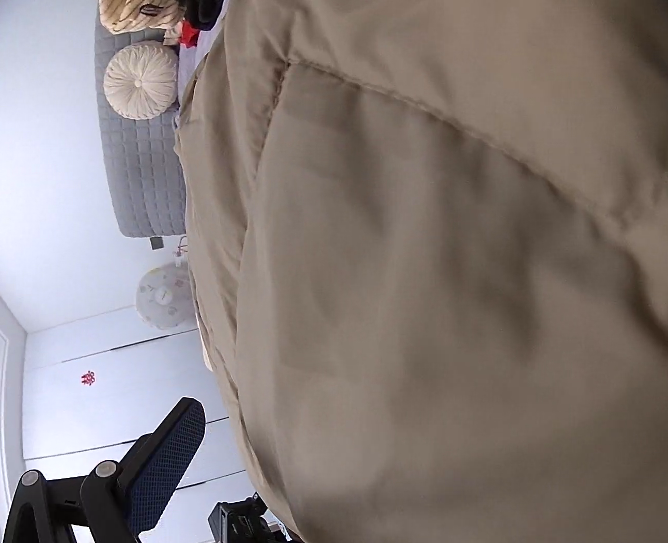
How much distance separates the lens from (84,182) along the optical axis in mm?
1399

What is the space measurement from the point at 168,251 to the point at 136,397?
1.032 m

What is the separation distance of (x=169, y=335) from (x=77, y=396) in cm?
87.8

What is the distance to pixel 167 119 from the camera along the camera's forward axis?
120.0 centimetres

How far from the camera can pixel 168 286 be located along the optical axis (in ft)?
6.552

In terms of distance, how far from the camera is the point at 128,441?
4.937ft

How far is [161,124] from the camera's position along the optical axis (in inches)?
47.63

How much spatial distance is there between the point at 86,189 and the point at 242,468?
193.7cm

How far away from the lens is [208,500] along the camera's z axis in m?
1.412

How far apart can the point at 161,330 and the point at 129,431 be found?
796mm

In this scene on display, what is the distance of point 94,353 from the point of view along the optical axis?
183.4 centimetres

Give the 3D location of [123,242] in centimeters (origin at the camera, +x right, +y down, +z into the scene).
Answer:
(-140.9, -23.8, 181.5)

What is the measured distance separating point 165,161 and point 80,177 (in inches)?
25.32

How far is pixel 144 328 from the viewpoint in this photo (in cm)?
208.5

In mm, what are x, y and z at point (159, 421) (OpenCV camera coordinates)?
(-1135, 928, 1664)

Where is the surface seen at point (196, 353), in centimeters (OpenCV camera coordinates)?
(-97.9, 55.7, 206.8)

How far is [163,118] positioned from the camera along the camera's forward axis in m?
1.192
